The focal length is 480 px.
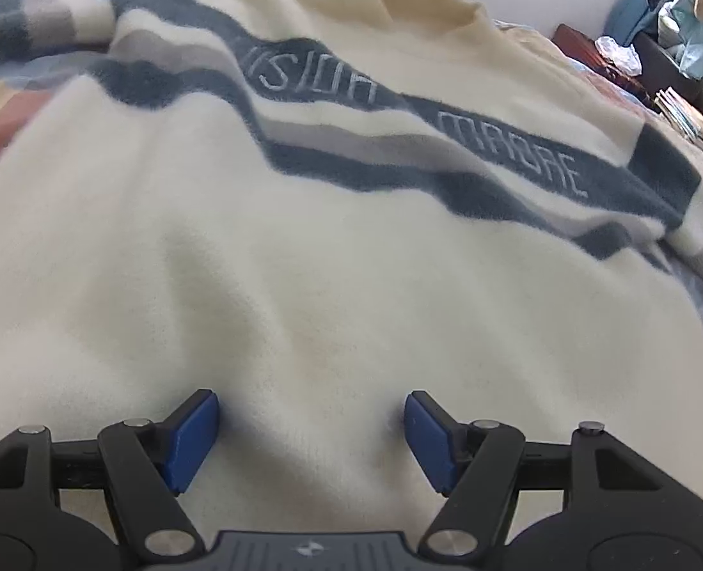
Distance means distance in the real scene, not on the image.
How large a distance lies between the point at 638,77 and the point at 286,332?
6.894 ft

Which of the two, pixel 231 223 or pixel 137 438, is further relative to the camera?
pixel 231 223

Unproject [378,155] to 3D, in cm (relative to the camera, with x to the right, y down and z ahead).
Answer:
(1.7, -7.7, 27.8)

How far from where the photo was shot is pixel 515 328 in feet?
0.72

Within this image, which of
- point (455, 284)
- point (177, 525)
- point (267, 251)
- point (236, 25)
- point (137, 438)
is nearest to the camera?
point (177, 525)

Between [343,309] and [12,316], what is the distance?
12.6cm

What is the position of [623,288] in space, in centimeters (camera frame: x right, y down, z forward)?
(16.5, 0.1, 25.7)

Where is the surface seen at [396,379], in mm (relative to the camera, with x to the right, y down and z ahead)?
(17, 35, 175)

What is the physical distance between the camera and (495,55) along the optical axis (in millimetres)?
461

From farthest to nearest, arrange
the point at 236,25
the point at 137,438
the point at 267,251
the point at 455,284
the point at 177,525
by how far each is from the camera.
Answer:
the point at 236,25, the point at 455,284, the point at 267,251, the point at 137,438, the point at 177,525

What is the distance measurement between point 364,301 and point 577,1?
2.39 meters

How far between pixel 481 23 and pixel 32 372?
0.52 m

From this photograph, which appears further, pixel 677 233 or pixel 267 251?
pixel 677 233

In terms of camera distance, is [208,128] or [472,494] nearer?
[472,494]

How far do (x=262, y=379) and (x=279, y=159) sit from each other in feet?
0.46

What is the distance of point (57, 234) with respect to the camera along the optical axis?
0.537 feet

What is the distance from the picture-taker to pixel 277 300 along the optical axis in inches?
6.89

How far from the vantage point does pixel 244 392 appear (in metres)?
0.15

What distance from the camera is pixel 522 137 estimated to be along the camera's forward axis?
38.1 cm

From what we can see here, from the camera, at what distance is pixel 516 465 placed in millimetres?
85

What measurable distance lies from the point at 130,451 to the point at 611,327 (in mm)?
248

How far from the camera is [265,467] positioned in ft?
0.46

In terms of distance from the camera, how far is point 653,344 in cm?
25.0
